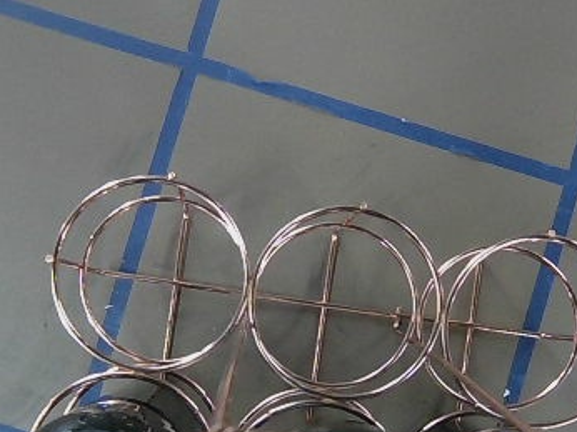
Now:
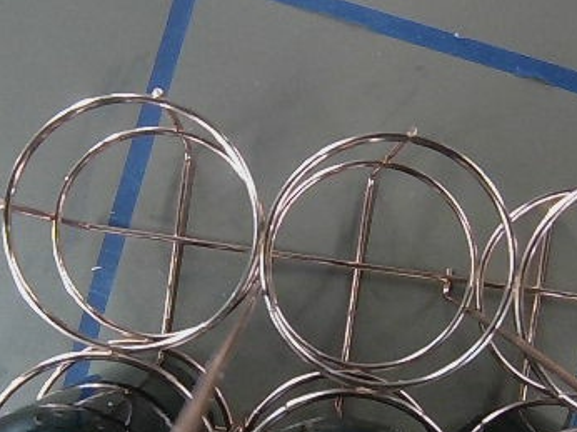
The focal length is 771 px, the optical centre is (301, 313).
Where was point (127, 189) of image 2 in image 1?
[135, 242]
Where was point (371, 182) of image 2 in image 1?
[334, 238]
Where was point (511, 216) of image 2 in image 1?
[441, 268]
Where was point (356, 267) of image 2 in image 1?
[323, 306]
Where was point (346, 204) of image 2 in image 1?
[314, 255]
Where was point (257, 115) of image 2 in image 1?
[242, 183]
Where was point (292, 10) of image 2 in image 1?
[271, 99]
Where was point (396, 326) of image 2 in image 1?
[355, 354]
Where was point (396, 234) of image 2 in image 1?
[355, 279]
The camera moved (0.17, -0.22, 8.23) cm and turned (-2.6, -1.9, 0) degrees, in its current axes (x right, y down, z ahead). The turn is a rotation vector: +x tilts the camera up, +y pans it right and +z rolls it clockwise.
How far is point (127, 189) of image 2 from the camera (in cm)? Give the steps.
In image 1: (135, 242)
Lens distortion: small
With the camera's turn undone = (135, 242) rotated by (2.6, 1.9, 0) degrees = (161, 207)
Parallax in x = 161 - 127 = 34 px
Pixels from centre = 161 - 301 = -140 px
Depth = (focal length × move right - pixels from centre × move ahead) / parallax = (771 × 0.17 - (-140) × 8.23) / 34 = (131.07 - (-1152.2)) / 34 = 1283.27 / 34 = 37.7 cm
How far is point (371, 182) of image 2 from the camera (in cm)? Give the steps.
In image 1: (334, 238)
Lens distortion: small
With the camera's turn undone = (334, 238) rotated by (2.6, 1.9, 0) degrees = (360, 202)
Parallax in y = 202 - 182 = 20 px
Pixels from centre = 202 - 313 = -111 px
Depth = (focal length × move down - pixels from centre × move ahead) / parallax = (771 × (-0.22) - (-111) × 8.23) / 20 = (-169.62 - (-913.53)) / 20 = 743.91 / 20 = 37.2 cm
